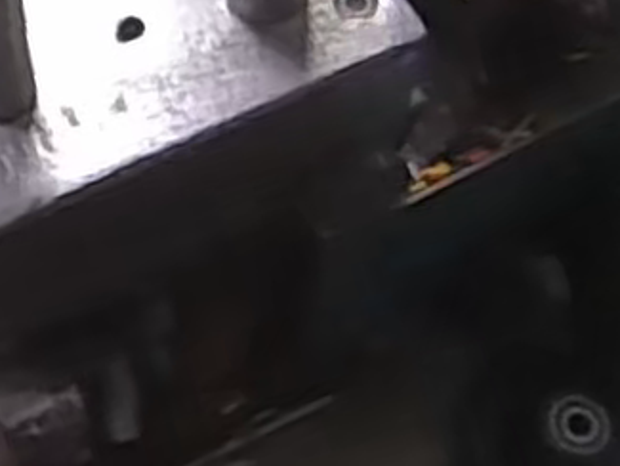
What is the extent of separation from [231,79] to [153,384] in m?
0.401

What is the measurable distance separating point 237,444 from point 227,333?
0.083m

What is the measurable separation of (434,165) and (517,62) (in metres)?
0.087

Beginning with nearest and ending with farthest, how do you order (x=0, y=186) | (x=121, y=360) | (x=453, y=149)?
1. (x=0, y=186)
2. (x=453, y=149)
3. (x=121, y=360)

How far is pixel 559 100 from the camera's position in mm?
823

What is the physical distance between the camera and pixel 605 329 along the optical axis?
3.249 feet

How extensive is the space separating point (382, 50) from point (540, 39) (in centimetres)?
23.2

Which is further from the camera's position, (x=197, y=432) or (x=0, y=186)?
(x=197, y=432)

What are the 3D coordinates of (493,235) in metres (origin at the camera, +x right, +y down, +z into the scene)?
(0.124, 0.001, 0.942)

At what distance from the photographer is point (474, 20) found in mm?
807

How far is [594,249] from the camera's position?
0.956 metres

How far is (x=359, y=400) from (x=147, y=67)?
43.7 cm

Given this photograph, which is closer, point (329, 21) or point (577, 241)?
point (329, 21)

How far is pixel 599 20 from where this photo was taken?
0.755 m

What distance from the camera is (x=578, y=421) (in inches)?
37.46

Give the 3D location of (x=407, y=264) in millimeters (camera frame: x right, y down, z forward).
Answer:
(67, 21, 950)

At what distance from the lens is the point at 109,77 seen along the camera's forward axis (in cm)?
59.4

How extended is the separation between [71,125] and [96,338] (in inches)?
14.64

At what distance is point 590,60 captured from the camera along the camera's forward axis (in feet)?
2.693

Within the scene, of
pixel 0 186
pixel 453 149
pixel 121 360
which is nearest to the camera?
pixel 0 186

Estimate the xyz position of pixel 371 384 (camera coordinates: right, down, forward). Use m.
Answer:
(0.042, 0.107, 0.975)

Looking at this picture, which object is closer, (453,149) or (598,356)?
(453,149)

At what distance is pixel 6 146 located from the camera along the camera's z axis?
0.569m
